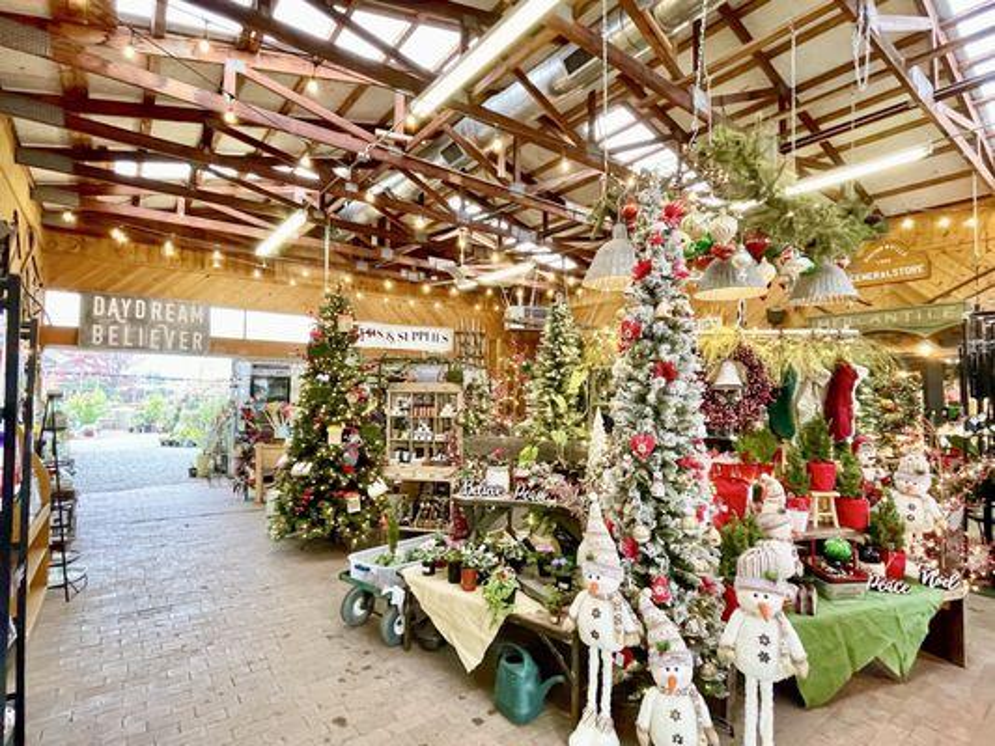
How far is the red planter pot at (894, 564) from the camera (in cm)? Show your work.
Edge pixels: (894, 550), (894, 579)
Physical size ~ 21.4 cm
Size in the image = 579 - 550 = 29 px
Focal length ~ 510 px
Distance = focal length * physical size / size in the image = 510 * 21.4 / 29 = 376.3 cm
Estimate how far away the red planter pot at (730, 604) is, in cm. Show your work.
Edge pixels: (729, 582), (727, 620)
Physical size ~ 23.5 cm
Size in the image = sqrt((729 - 727)**2 + (620 - 582)**2) = 38 px
Distance = focal length * physical size / size in the image = 510 * 23.5 / 38 = 315.4 cm
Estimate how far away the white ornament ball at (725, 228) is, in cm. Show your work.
Edge pixels: (723, 214), (723, 245)
Physical size ~ 19.9 cm
Size in the image = 245 - 214 = 31 px
Distance = focal length * physical size / size in the image = 510 * 19.9 / 31 = 327.4 cm
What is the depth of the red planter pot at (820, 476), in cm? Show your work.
Edge pixels: (822, 460), (822, 491)
Physical size ~ 22.0 cm
Size in the image = 491 - 460 = 31 px
Distance = focal length * physical size / size in the image = 510 * 22.0 / 31 = 361.9 cm
